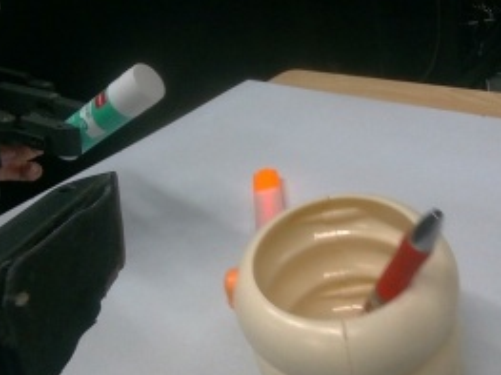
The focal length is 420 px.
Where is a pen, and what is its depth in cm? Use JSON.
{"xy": [420, 236], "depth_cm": 13.9}
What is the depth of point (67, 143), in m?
0.272
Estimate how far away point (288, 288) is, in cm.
23.6
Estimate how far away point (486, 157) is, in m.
0.379
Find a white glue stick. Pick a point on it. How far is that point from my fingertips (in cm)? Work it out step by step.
Where the fingertips would meet: at (314, 189), depth ≈ 11.2 cm
White glue stick: at (134, 92), depth ≈ 25.0 cm
Ahead = object depth - fingertip depth = 25.0 - 11.2 = 13.8 cm
Right of the fingertips ≈ -9.8 cm
Down from the fingertips ≈ -5.1 cm
Distance = √(ahead² + right² + down²) = √(13.8² + (-9.8)² + (-5.1)²) = 17.7 cm
